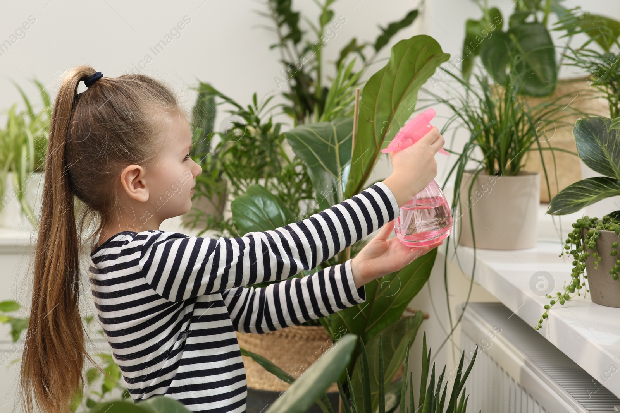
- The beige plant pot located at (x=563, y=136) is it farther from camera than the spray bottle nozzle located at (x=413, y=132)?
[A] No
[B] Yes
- B
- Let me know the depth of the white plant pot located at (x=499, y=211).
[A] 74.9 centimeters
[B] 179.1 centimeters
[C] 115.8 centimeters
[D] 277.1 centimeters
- C
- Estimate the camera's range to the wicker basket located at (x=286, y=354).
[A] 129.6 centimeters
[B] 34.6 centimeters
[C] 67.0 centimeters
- A
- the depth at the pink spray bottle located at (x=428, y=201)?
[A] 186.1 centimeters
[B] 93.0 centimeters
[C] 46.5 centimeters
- B
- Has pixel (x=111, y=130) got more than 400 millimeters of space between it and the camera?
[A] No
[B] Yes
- B
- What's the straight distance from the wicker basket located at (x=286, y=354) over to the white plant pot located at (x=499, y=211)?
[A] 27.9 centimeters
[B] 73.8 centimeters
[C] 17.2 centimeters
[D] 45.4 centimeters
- D
